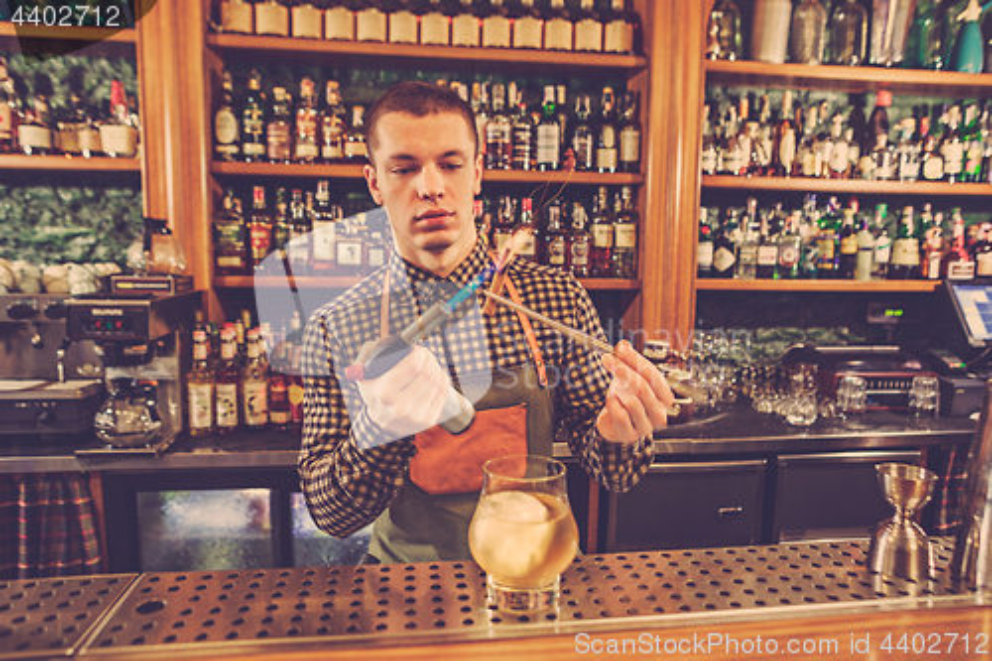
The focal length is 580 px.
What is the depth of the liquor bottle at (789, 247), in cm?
262.5
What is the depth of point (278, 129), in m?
2.312
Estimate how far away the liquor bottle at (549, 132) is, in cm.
243.4
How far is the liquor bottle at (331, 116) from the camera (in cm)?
236.7
